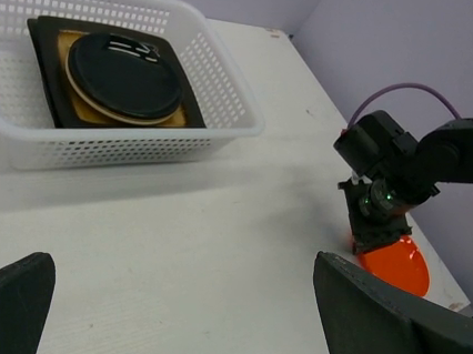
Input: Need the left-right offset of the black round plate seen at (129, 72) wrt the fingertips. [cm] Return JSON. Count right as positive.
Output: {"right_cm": -8.0}
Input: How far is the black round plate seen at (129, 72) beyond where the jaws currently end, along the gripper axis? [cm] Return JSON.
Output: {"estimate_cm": 39.0}
